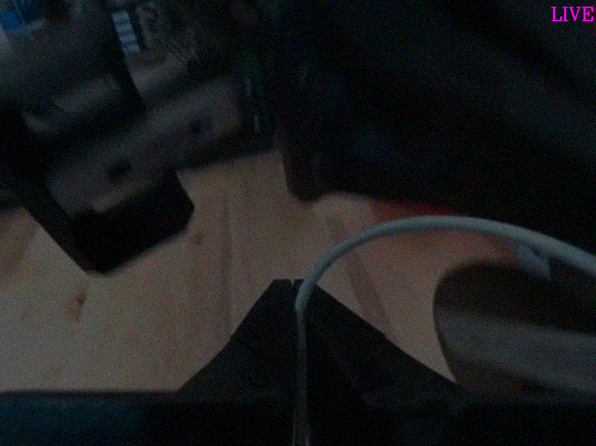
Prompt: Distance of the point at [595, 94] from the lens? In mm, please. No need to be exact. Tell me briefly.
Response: Around 73 millimetres.

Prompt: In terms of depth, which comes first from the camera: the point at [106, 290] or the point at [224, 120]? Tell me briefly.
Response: The point at [224, 120], by the look of it.

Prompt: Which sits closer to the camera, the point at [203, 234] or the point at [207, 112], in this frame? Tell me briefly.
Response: Should be the point at [207, 112].

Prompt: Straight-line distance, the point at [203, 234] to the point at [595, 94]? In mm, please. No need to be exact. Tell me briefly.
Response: Estimated: 368 millimetres.

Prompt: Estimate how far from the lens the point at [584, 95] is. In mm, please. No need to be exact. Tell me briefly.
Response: Around 74 millimetres.

